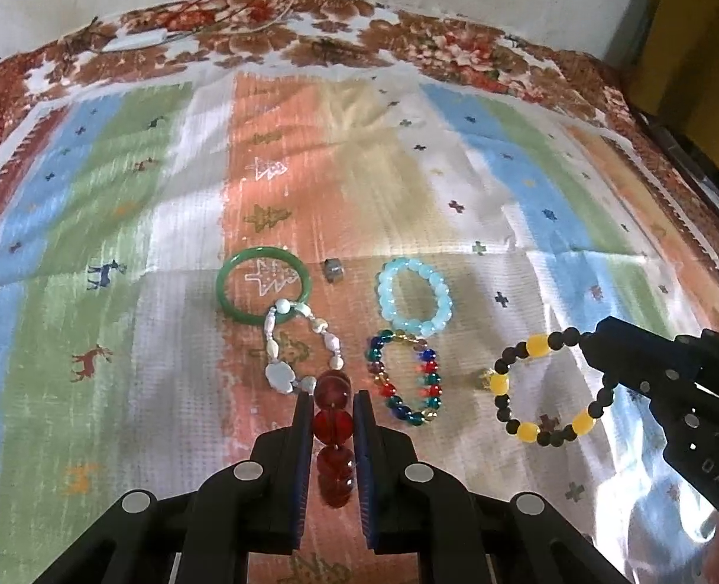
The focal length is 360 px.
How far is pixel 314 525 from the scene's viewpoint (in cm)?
17.9

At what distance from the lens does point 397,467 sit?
0.080 metres

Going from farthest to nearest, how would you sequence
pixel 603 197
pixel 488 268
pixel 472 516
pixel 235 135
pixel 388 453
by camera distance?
pixel 603 197 > pixel 235 135 > pixel 488 268 > pixel 388 453 > pixel 472 516

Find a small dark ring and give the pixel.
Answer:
[333,270]

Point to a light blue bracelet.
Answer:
(415, 304)

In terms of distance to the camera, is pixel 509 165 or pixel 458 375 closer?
pixel 458 375

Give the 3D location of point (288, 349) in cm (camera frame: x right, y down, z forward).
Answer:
(-4.9, 4.0, 24.5)

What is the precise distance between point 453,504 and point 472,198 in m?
0.363

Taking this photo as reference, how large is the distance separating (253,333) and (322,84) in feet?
1.425

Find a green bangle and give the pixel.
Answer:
(263, 283)

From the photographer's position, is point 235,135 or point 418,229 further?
point 235,135

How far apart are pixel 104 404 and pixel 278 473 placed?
0.189 metres

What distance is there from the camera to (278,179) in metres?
0.349

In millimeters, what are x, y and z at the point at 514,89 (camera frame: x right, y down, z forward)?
(364, -470, 692)

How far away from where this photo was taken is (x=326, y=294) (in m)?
0.279

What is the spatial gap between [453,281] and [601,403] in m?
0.184

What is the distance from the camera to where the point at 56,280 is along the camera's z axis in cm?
23.2

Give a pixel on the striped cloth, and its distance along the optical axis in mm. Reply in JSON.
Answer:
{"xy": [101, 292], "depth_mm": 236}

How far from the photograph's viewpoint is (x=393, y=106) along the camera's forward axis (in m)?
0.490

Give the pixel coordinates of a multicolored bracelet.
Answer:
(402,378)

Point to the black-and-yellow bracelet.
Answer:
(544, 387)

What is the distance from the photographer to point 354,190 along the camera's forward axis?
357 mm

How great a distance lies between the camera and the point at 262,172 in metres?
0.349
